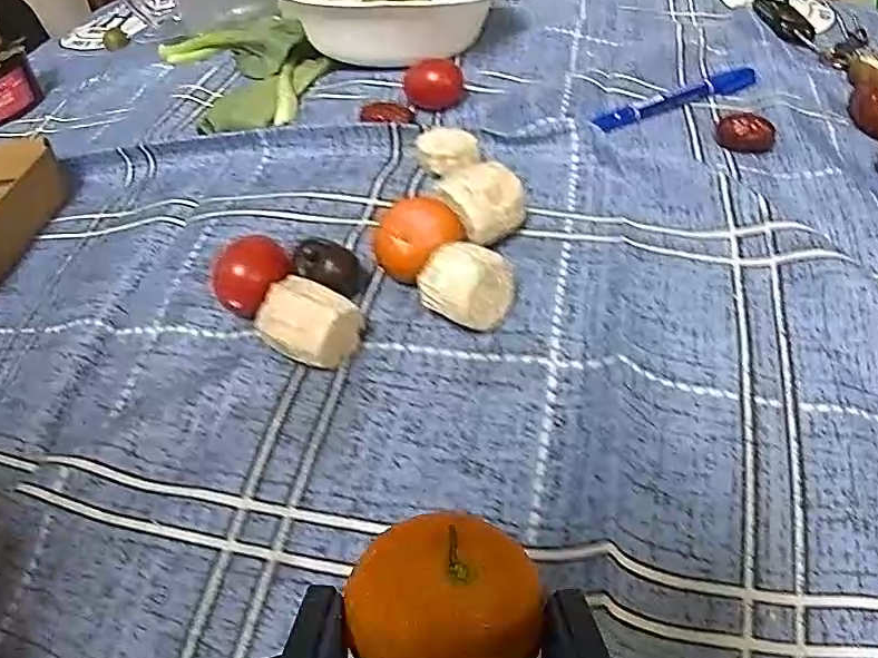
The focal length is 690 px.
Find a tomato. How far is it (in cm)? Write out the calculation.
Location: (247, 264)
Edges: (221, 303), (273, 239)
Apparent size = sqrt((273 - 221)**2 + (303 - 239)**2) = 82 px
Physical size ~ 3.1 cm
Distance from the camera = focal length * physical size / apparent size = 690 * 3.1 / 82 = 26.1 cm
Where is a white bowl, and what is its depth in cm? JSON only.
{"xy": [359, 33], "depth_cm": 34.7}
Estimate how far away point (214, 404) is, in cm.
22.9
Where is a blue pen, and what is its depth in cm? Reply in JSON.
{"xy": [737, 78], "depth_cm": 34.0}
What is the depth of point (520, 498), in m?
0.196
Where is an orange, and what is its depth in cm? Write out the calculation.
Location: (446, 596)
Edges: (345, 610), (540, 610)
Apparent size = 540 - 345 = 195 px
Physical size ~ 3.2 cm
Distance from the camera = focal length * physical size / apparent size = 690 * 3.2 / 195 = 11.3 cm
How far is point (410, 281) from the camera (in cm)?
24.9
